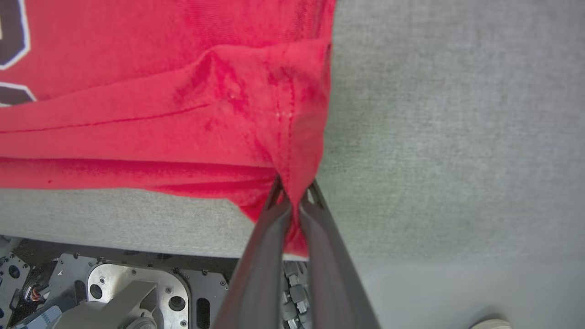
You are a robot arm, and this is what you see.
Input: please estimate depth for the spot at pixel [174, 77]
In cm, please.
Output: About 9.9 centimeters.
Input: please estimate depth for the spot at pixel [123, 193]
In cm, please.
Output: About 12.2 centimeters.
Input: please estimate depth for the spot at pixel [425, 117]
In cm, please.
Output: About 10.4 centimeters.
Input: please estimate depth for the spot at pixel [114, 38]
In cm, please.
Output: About 9.8 centimeters.
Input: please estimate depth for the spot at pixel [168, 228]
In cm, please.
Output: About 13.3 centimeters.
